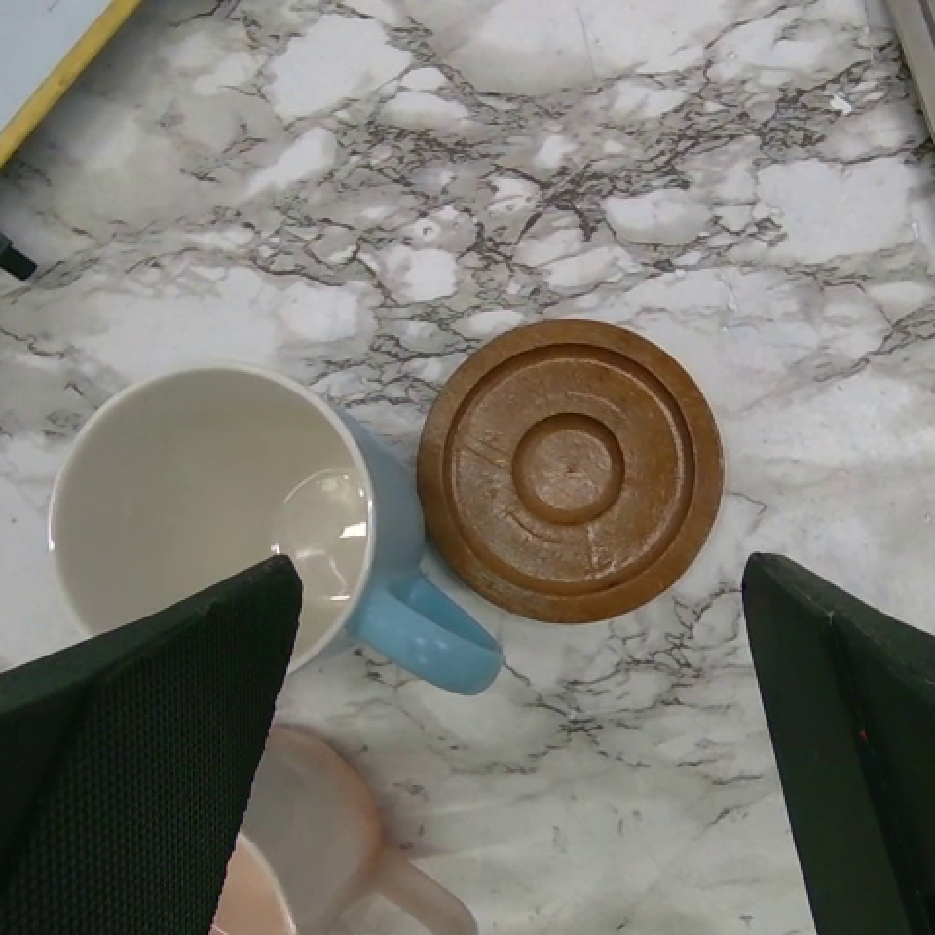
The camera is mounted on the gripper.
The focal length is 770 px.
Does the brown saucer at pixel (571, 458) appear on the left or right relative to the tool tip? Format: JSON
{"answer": "right"}
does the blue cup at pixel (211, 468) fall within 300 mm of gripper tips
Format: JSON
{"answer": true}
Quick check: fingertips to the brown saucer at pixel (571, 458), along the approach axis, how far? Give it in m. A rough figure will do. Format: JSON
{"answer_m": 0.10}
